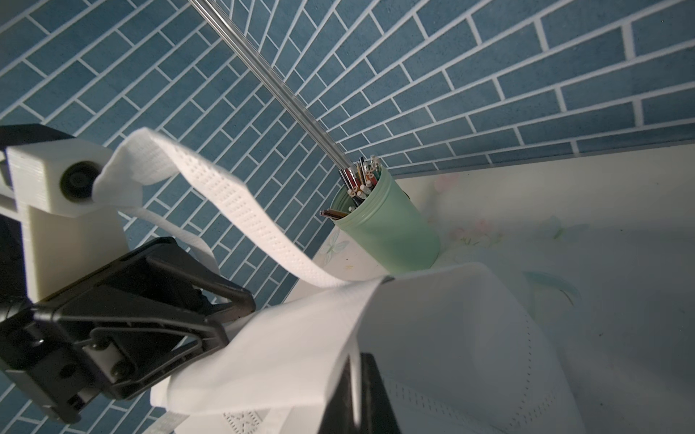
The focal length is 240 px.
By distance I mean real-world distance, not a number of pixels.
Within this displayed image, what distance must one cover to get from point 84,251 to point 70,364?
5.6 cm

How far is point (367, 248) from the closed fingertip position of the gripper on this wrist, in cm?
27.8

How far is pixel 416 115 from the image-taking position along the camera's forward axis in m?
0.480

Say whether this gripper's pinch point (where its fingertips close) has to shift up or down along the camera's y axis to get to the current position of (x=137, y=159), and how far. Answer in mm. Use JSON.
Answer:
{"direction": "up", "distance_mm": 79}

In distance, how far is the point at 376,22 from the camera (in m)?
0.380

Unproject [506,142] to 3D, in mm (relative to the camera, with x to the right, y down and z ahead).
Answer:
(260, -129, 408)

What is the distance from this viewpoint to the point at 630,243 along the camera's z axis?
0.238 m

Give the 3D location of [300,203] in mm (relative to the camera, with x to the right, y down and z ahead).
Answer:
(-155, -62, 748)

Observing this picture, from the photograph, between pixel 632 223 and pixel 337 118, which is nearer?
pixel 632 223

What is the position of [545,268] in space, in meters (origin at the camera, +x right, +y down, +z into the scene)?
(0.220, 0.046, 0.276)

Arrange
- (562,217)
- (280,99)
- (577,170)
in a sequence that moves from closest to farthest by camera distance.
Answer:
(562,217) < (577,170) < (280,99)

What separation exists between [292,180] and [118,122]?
39.3 cm

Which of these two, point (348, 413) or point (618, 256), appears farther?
point (618, 256)

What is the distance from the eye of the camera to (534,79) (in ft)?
1.042

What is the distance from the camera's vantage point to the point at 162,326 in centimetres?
13.2

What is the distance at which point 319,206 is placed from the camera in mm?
784

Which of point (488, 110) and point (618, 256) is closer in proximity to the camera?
point (618, 256)

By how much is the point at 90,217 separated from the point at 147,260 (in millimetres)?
36

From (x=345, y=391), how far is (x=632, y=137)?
0.437 meters

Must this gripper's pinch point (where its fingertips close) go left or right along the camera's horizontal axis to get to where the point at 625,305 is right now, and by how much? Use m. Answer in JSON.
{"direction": "right", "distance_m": 0.242}

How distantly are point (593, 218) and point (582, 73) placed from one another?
15.8cm

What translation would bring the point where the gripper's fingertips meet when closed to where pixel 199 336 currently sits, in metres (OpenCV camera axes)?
(-0.084, 0.007, 0.039)

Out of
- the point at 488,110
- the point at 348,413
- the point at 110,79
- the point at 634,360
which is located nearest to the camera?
the point at 348,413

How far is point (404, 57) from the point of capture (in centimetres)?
39.8

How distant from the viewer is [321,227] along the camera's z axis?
791 millimetres

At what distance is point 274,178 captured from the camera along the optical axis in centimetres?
70.0
